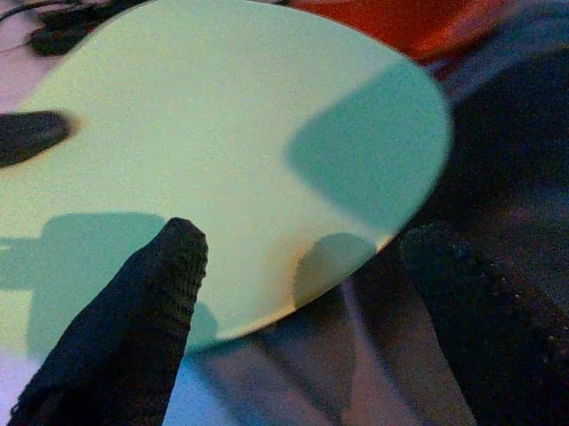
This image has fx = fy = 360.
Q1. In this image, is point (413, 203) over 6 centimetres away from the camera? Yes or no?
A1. yes

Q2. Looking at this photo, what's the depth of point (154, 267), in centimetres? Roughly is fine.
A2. Somewhere near 7 centimetres.

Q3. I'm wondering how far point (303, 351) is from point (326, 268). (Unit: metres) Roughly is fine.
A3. Straight line: 0.03 metres.

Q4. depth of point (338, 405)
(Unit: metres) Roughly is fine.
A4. Point (338, 405) sits about 0.12 metres away.

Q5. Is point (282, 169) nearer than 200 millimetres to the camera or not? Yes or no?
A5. yes

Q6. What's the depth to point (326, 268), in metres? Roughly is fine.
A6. Depth: 0.13 metres.

